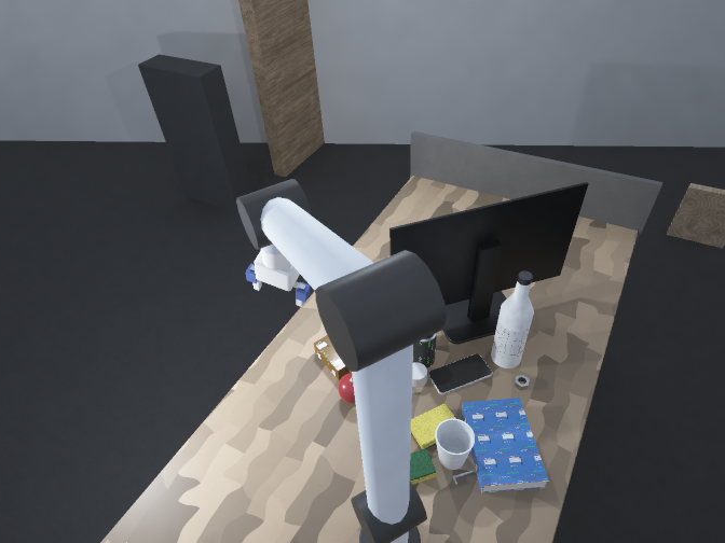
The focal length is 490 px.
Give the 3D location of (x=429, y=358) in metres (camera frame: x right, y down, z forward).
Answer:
(0.174, 0.224, 1.276)

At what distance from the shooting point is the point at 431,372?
128.7 centimetres

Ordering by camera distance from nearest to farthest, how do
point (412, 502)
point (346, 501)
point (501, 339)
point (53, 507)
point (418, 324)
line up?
point (418, 324)
point (412, 502)
point (346, 501)
point (501, 339)
point (53, 507)

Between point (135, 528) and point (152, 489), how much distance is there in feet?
0.274

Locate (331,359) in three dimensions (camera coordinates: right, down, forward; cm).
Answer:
(-8.0, 23.0, 128.6)

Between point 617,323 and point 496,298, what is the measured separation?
1011 mm

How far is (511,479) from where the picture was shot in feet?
3.446

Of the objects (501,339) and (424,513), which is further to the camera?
(501,339)

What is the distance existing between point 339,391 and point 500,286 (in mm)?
529

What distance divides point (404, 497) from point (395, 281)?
459 mm

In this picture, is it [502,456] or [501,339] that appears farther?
[501,339]

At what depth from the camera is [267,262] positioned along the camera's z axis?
0.918 metres

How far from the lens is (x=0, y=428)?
1938 millimetres

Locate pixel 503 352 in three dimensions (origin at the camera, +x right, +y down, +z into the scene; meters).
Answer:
(0.356, 0.206, 1.257)

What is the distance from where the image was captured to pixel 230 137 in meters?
2.635

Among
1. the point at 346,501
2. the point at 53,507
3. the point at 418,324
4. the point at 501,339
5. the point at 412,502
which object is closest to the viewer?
the point at 418,324

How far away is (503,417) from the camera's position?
1.155 metres

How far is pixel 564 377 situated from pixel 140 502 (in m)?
1.053

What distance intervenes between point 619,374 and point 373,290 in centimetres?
186.1

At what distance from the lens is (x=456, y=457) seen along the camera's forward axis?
1043mm

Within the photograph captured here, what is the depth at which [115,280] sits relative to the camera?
2.536 metres

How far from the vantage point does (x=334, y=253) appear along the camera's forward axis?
0.564 metres
